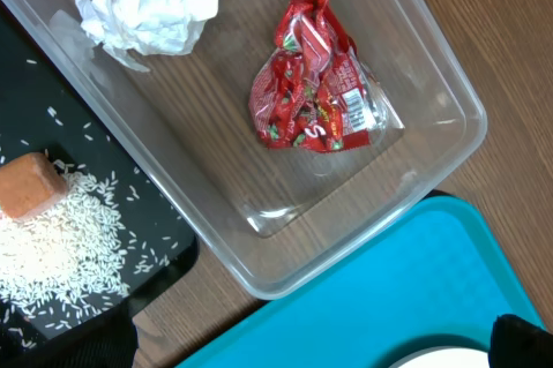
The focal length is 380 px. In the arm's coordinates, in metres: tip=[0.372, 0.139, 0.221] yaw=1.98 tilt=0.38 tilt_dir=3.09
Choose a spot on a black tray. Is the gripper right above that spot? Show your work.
Black tray: at (4, 90)
Where the gripper would land: (265, 205)
Offset right in the image ≈ -0.190 m
Offset up in the image ≈ 0.089 m
Image right, in the arm's axes = (cos(yaw), sin(yaw)) = (cos(1.98), sin(1.98)) = (-0.398, 0.917)
Image up, in the arm's axes = (-sin(yaw), cos(yaw)) = (-0.917, -0.398)
Move = offset right · image right + offset up · image up = -0.190 · (-0.398, 0.917) + 0.089 · (-0.917, -0.398) = (-0.006, -0.210) m
Goal = tip + move = (0.372, 0.139) + (-0.006, -0.210) = (0.366, -0.071) m
Length of the move = √((-0.006)² + (-0.210)²) = 0.210 m
Lined up (within 0.02 m)? 0.210 ≥ 0.02, so no
